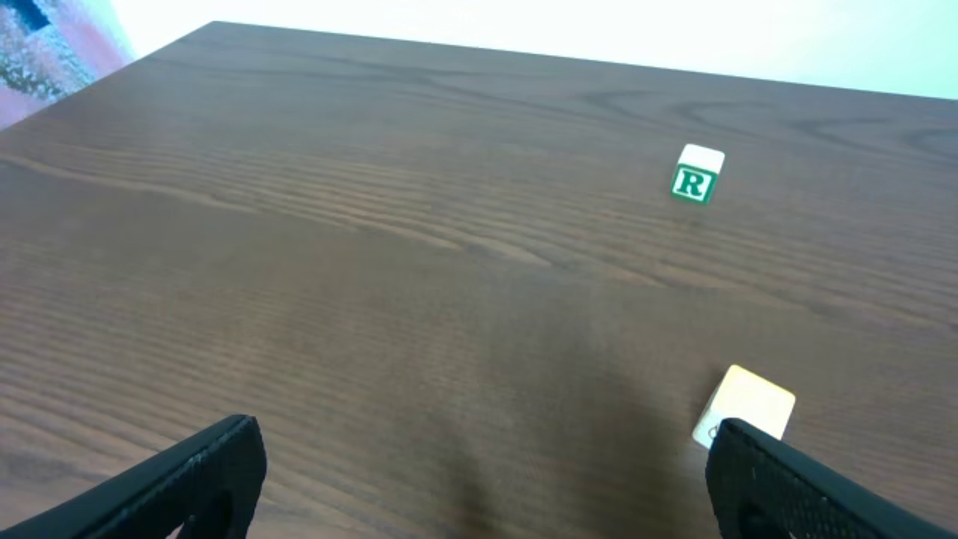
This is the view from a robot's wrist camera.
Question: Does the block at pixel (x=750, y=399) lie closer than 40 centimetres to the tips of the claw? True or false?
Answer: True.

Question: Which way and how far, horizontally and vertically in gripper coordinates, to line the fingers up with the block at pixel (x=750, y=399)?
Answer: Right by 12.3 centimetres, down by 7.7 centimetres.

